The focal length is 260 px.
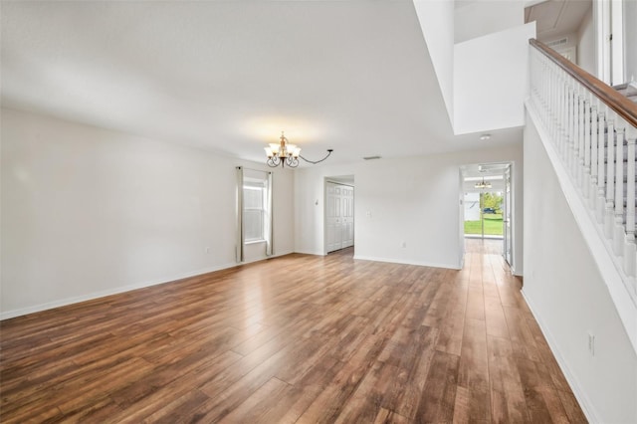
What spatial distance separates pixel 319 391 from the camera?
171 centimetres

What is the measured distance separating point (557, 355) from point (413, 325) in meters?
1.12

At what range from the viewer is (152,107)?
3021 mm

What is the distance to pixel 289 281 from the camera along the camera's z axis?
442 centimetres

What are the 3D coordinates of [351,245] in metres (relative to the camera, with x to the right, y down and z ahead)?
(1.13, 1.13, 8.69)

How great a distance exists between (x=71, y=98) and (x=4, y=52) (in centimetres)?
86

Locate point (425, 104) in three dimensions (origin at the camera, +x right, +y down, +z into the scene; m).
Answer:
(1.24, -1.26, 2.97)

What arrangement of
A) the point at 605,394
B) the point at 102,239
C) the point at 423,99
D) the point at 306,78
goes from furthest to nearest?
the point at 102,239, the point at 423,99, the point at 306,78, the point at 605,394

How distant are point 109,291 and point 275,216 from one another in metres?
3.70

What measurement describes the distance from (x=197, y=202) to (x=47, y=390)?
139 inches

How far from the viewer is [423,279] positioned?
4.47 m

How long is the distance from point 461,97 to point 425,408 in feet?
14.0

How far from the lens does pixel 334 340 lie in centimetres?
238

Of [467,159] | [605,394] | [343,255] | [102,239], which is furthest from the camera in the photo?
[343,255]

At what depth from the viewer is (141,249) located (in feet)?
13.6

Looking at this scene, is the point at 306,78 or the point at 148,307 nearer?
the point at 306,78

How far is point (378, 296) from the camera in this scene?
3.61 m

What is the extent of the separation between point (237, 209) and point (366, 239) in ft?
10.3

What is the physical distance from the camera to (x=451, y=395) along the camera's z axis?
167 cm

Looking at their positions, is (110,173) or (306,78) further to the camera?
(110,173)

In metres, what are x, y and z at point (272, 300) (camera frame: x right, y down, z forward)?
(-0.63, 1.20, 3.49)

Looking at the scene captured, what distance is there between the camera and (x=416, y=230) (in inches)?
221
